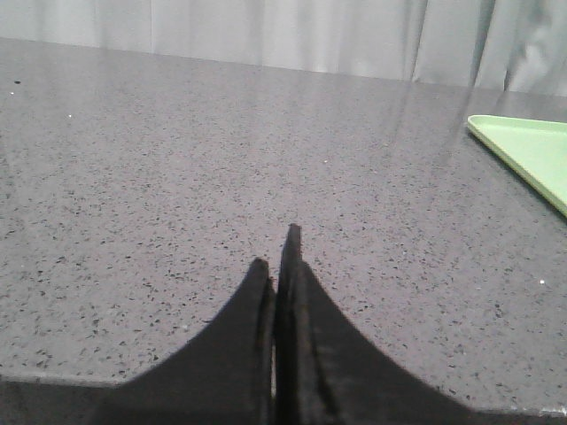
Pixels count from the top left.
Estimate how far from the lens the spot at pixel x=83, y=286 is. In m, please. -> 0.219
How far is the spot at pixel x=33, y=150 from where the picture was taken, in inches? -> 13.9
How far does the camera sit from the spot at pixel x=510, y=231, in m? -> 0.310
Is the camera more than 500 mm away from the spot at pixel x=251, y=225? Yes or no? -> no
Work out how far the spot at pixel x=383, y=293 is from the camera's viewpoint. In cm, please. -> 23.6
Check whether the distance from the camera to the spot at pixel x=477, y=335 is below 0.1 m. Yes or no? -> no
